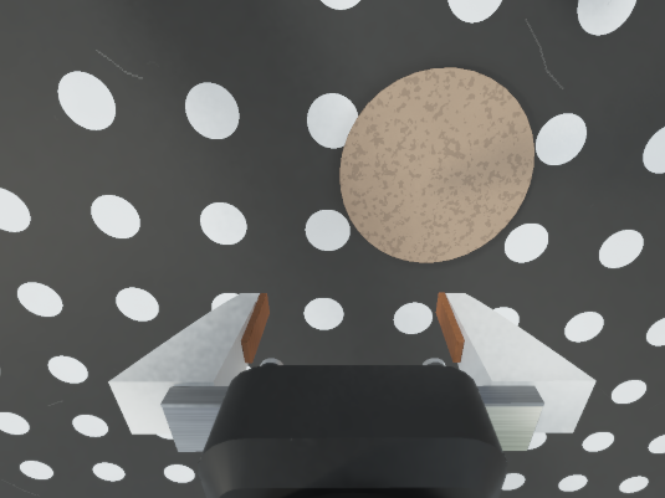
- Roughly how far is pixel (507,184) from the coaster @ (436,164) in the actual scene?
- Roughly 0.04 meters.
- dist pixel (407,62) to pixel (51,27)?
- Roughly 0.15 meters.
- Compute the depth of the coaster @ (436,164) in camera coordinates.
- Roughly 0.18 meters.
